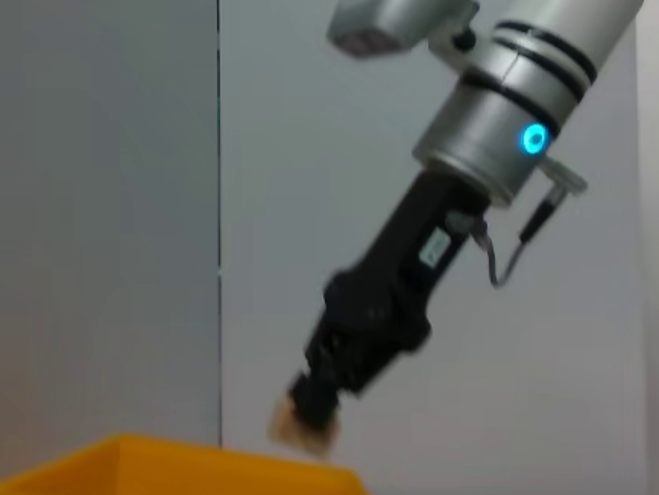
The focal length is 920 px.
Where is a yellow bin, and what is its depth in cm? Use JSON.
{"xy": [128, 471], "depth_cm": 65.1}
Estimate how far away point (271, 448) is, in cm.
94.0
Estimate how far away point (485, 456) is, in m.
0.866
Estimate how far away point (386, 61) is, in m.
0.897
